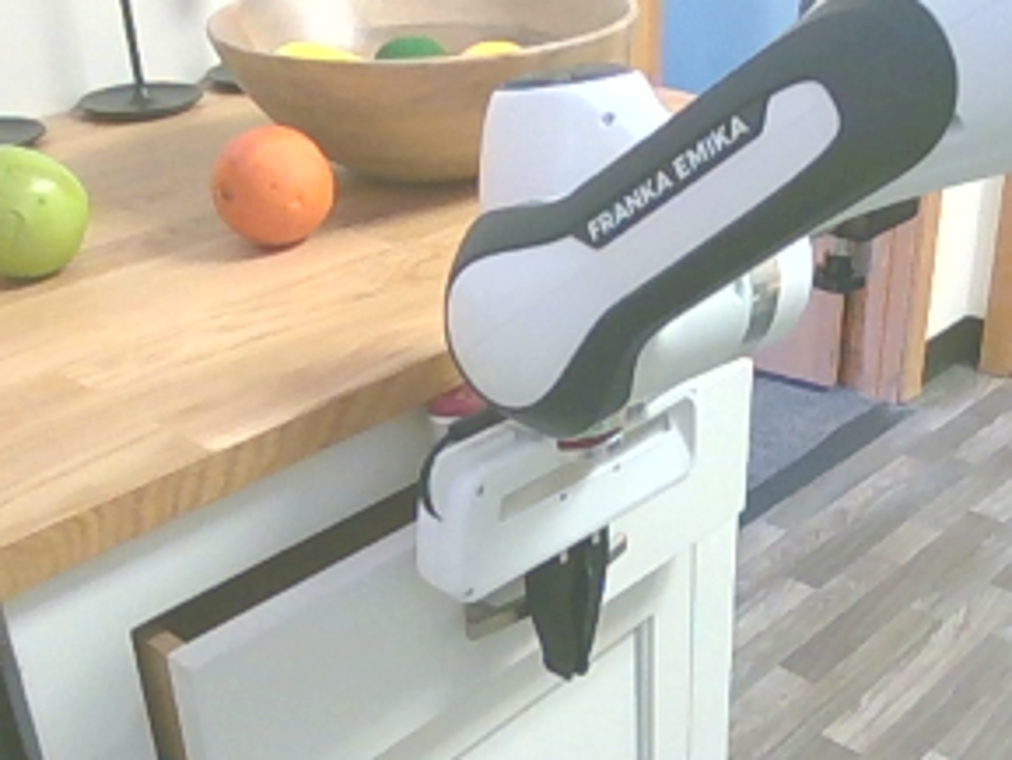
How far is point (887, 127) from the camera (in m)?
0.444
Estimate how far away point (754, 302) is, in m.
0.602
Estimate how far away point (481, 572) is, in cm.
70.6
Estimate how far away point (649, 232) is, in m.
0.507
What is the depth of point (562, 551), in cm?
76.3
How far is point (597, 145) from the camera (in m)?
0.635
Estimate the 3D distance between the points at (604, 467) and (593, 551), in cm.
5.6
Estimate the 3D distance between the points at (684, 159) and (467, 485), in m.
0.243
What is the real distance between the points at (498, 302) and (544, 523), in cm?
20.4
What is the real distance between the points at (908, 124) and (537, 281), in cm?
16.3
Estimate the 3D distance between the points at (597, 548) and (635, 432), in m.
0.071
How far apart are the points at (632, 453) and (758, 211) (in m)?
0.306
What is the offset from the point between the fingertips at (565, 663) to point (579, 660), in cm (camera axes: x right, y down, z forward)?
0.8, -0.3, -0.7
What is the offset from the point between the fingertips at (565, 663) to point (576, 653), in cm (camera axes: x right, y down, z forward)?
0.6, -0.8, -1.6
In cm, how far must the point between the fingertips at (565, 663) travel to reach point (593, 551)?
7.9
